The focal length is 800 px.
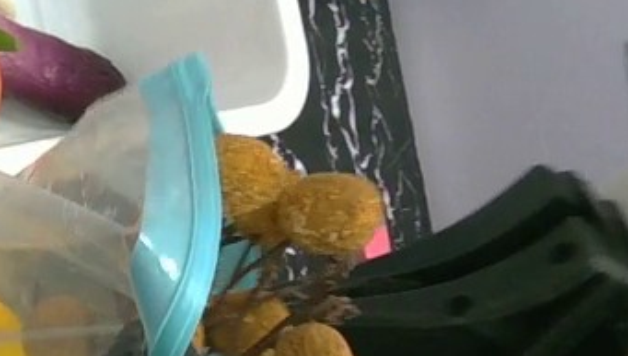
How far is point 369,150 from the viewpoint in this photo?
783 millimetres

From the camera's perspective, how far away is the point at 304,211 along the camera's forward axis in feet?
0.676

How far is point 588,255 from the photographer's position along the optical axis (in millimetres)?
233

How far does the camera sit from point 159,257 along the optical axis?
0.119 meters

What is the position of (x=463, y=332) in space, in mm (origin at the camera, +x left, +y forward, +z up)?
(-44, 249, -47)

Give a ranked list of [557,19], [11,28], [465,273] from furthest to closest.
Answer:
[557,19]
[11,28]
[465,273]

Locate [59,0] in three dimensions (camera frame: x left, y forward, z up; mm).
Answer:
(157, 482, 110)

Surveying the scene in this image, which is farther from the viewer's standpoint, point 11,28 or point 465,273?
point 11,28

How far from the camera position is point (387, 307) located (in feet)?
0.823

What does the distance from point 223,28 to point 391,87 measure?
0.404 meters

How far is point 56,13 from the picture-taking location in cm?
48.0

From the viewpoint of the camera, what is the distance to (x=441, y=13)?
34.48 inches

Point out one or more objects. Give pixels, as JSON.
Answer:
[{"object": "teal zipper", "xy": [177, 211]}]

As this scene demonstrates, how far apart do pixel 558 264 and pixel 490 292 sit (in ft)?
0.068

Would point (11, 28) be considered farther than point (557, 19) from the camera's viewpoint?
No

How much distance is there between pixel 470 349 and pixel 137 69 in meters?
0.298

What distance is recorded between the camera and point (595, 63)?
81.0cm

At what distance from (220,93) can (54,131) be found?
0.100 meters
